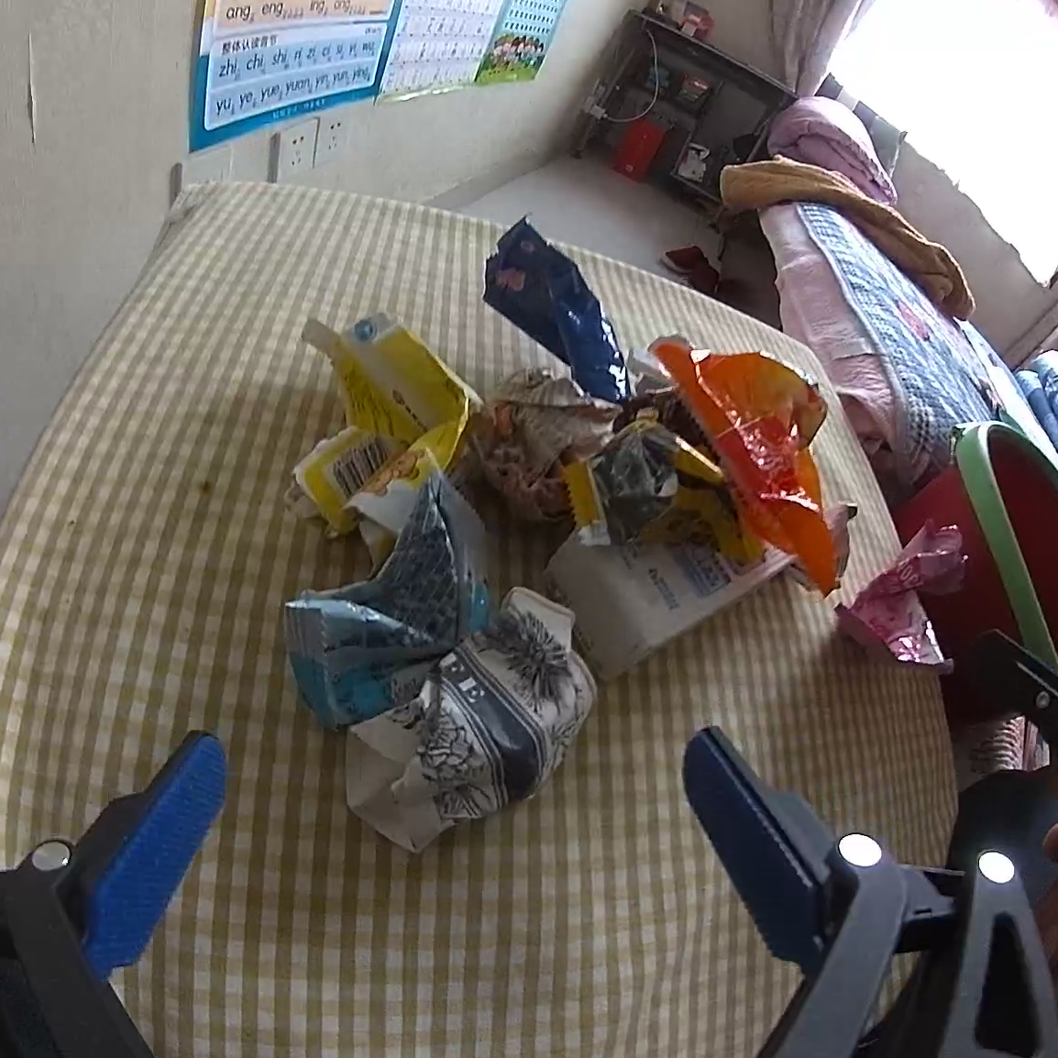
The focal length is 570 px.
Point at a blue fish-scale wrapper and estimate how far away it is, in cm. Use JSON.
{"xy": [389, 614], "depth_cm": 16.3}
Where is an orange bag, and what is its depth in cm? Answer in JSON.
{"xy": [754, 440], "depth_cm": 19.8}
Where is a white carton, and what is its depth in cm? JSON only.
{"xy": [644, 596], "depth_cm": 19.0}
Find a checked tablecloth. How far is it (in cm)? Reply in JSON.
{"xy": [370, 963], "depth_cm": 14.6}
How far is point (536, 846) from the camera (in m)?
0.18
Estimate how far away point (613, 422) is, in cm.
22.4
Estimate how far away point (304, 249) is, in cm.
29.6
